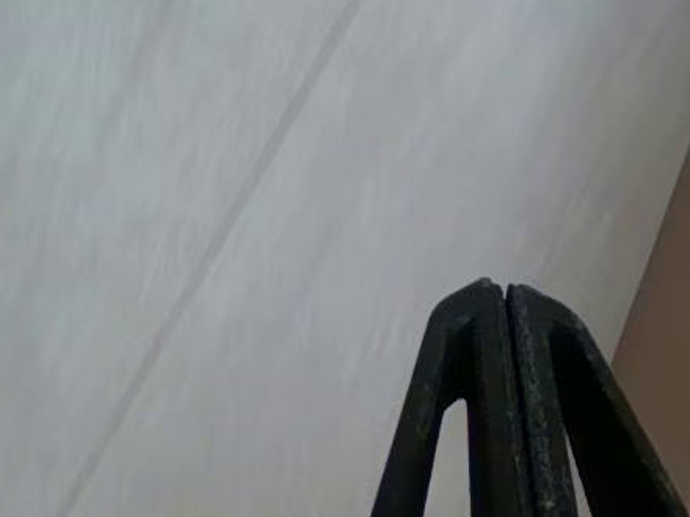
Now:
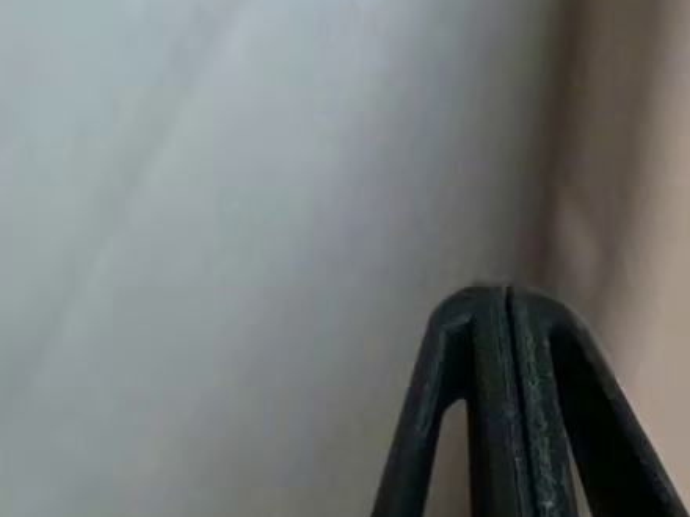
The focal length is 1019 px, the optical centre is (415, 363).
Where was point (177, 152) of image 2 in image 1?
out of view
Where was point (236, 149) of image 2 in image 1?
out of view
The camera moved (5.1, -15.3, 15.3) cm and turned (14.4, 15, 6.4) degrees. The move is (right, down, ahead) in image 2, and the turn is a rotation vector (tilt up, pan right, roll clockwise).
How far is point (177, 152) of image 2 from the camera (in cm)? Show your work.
Match in image 1: out of view, so can't triangulate
Depth by eye ~ 27.8 cm
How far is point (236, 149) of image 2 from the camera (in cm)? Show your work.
Match in image 1: out of view, so can't triangulate
Depth by eye ~ 28.2 cm
